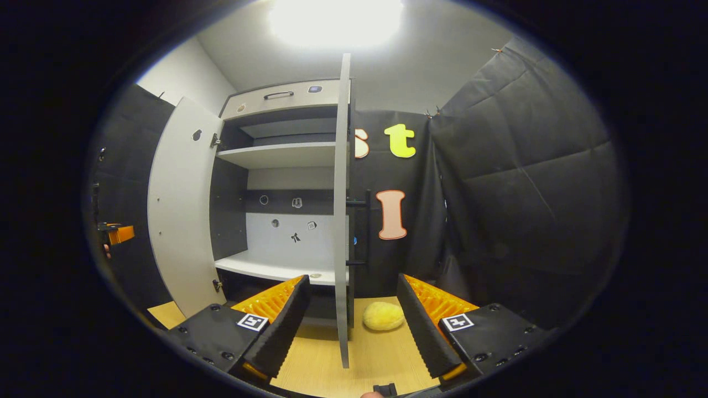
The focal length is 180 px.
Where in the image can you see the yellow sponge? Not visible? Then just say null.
(383, 315)
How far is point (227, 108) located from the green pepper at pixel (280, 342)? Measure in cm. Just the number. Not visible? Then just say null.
null
